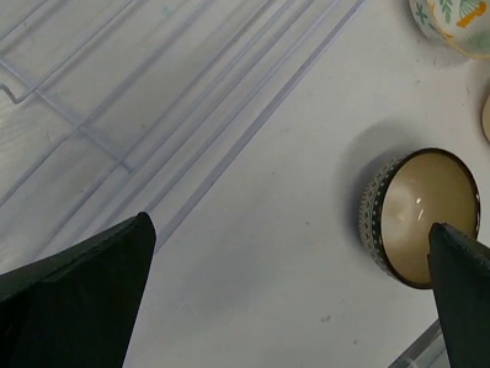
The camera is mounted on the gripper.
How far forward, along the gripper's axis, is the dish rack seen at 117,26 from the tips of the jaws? roughly 191 millimeters
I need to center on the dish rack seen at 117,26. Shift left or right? left
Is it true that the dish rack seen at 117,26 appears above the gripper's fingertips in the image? yes
